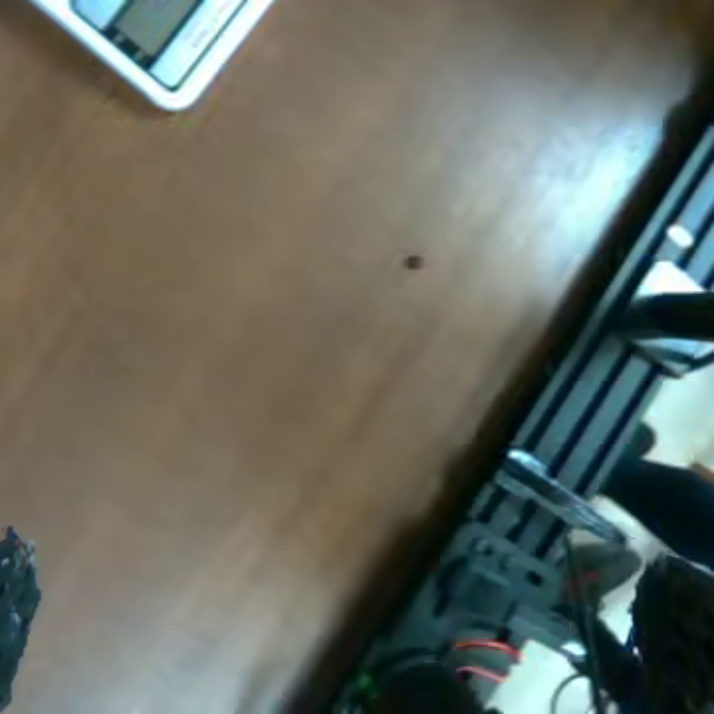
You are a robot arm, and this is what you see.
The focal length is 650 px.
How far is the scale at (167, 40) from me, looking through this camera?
28.7 cm

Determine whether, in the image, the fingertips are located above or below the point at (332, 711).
above

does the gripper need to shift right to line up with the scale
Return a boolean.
false

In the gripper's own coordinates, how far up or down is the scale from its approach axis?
up 7.3 cm

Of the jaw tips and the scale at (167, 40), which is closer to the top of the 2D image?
the scale at (167, 40)

